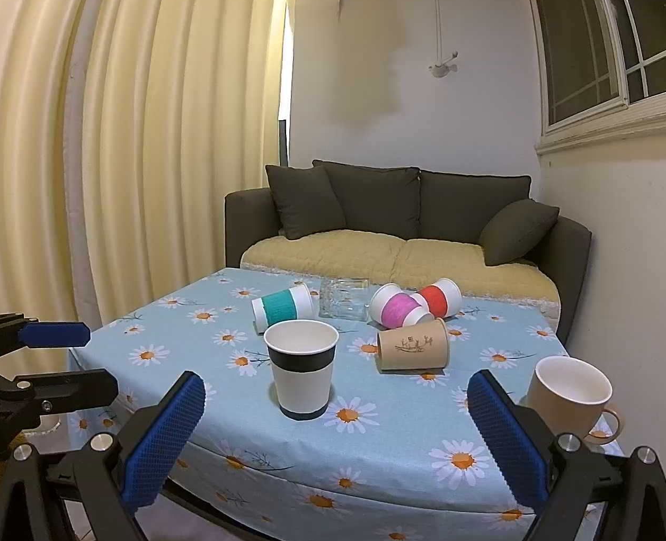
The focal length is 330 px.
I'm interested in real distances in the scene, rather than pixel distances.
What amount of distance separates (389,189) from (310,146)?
0.589 m

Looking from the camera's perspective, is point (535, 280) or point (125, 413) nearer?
point (125, 413)

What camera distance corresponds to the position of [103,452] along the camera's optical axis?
0.192 feet

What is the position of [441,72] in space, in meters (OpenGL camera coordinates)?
(0.567, 1.049, -1.418)

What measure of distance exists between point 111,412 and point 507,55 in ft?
6.786

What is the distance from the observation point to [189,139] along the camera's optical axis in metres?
1.191

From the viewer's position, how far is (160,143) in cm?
103.8

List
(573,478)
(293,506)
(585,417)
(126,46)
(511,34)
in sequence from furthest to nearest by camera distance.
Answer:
(511,34)
(126,46)
(293,506)
(585,417)
(573,478)

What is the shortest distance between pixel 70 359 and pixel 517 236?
1311 millimetres

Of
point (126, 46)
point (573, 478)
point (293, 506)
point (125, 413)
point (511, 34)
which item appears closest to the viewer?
point (573, 478)

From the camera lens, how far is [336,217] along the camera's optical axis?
4.829ft

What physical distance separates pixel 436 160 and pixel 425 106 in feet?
0.986

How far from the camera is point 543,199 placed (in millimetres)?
1337

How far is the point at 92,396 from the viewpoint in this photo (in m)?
0.114

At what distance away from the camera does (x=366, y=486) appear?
10.28 inches

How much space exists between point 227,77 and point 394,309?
4.635ft

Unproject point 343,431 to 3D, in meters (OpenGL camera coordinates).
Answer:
(0.010, -0.166, -0.307)

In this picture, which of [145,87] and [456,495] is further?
[145,87]

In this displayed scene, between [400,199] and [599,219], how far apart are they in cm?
91.0

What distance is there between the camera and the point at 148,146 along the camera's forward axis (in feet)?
3.254

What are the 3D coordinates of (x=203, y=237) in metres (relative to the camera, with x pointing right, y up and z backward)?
(-0.573, 0.151, -1.364)

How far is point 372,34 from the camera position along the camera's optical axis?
1472 millimetres

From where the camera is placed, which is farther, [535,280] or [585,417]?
[535,280]
